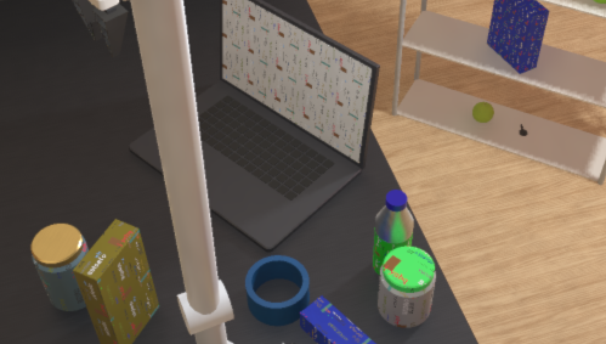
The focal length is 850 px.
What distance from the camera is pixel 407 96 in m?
2.783

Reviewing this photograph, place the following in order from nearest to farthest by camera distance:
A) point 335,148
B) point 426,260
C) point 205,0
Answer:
1. point 426,260
2. point 335,148
3. point 205,0

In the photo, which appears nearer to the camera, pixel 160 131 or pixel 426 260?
pixel 160 131

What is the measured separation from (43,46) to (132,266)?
0.721 meters

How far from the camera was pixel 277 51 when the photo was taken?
1462 mm

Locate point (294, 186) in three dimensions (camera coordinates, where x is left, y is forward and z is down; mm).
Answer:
(14, 1436, 25)

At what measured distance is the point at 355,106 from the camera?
4.571 feet

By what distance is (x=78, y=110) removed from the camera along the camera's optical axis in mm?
1590

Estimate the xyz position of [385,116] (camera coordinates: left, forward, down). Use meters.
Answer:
(-0.264, 2.733, -0.179)

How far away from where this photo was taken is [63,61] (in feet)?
5.527

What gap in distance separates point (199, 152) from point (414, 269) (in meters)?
0.477

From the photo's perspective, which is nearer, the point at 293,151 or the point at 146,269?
the point at 146,269

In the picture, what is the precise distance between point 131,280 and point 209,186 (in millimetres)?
295

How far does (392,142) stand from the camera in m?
2.652

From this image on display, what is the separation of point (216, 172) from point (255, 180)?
0.231 ft

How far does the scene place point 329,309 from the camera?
4.061ft

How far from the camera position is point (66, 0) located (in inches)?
71.58
